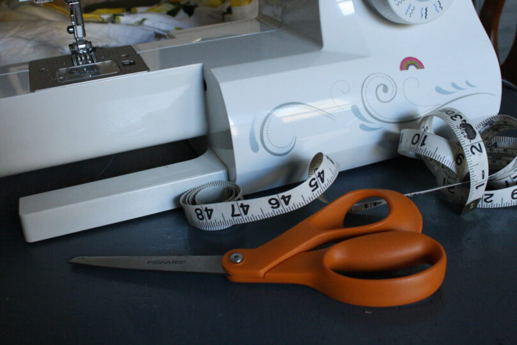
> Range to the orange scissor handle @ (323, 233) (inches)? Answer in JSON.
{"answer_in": 18}
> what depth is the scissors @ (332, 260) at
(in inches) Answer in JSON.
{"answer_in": 18}
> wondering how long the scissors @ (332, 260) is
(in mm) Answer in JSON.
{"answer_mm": 199}
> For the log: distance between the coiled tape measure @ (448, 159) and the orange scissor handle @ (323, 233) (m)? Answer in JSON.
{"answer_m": 0.10}
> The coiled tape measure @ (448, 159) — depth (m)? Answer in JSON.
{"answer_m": 0.52}
